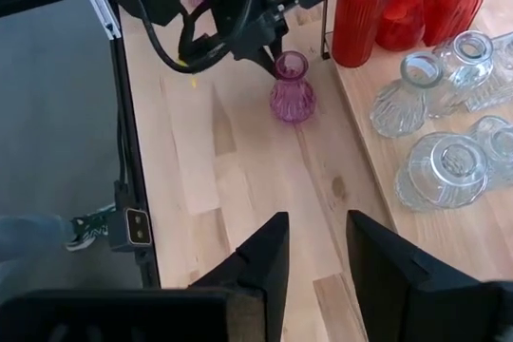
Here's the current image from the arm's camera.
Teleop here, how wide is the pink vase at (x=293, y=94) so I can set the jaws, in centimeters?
Looks like 4.9 cm.
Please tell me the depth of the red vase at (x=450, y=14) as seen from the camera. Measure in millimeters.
Roughly 370 mm from the viewpoint.
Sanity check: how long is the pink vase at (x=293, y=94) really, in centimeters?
Best guess, 9.0 cm.
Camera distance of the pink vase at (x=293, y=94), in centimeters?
I'd say 39.9 cm.
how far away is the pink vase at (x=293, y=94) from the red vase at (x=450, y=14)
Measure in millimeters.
213 mm or so.
